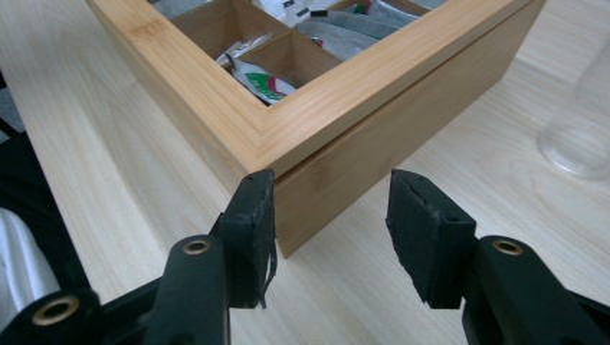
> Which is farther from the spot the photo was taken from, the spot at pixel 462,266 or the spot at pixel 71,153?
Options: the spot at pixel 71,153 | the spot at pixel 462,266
the spot at pixel 71,153
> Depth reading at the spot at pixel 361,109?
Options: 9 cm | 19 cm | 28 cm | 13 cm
13 cm
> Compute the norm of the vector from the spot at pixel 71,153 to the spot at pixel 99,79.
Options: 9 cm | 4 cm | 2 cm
9 cm
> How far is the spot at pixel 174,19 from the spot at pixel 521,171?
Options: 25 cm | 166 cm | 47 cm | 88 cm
25 cm
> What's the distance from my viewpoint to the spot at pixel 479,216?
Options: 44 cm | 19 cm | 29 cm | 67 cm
19 cm
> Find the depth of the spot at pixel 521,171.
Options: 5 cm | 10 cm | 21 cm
21 cm
